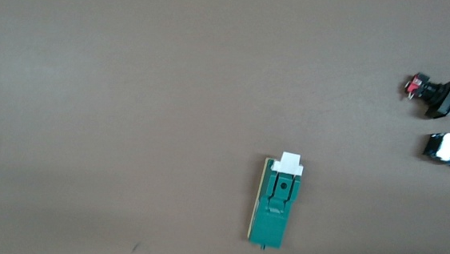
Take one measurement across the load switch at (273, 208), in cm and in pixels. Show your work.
Real span ≈ 14.1 cm
Edge pixels: (264, 249), (287, 152)
Span in the image = √((287 - 264)² + (249 - 152)²) = 100 px
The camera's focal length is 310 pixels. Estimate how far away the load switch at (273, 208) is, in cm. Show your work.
Distance = focal length · real span / span in the image = 310 · 14.1 / 100 = 43.7 cm
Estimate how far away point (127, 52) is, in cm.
43.6
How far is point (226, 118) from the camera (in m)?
0.442
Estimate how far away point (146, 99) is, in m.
0.441
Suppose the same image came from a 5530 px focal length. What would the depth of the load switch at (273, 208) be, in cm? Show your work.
Distance = focal length · real span / span in the image = 5530 · 14.1 / 100 = 779.7 cm
